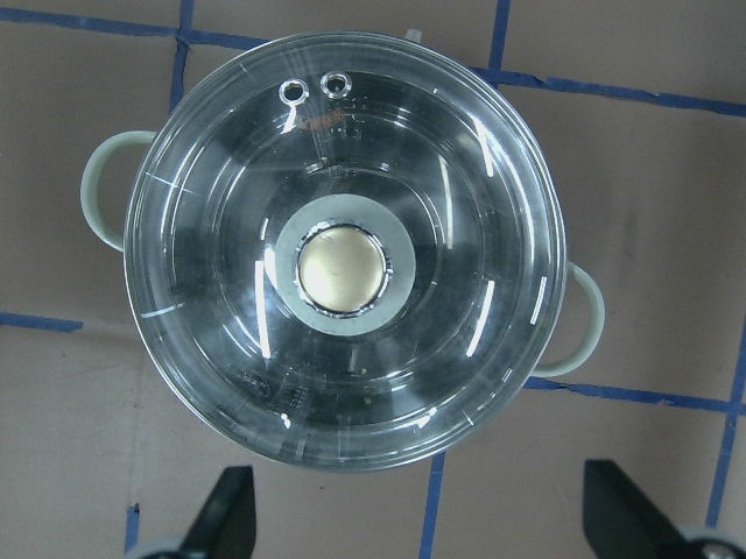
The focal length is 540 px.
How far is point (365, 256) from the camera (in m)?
0.238
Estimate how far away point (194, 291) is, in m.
0.328
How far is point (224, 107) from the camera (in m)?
0.299
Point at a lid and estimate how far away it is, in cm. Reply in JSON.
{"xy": [345, 238], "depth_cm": 23.7}
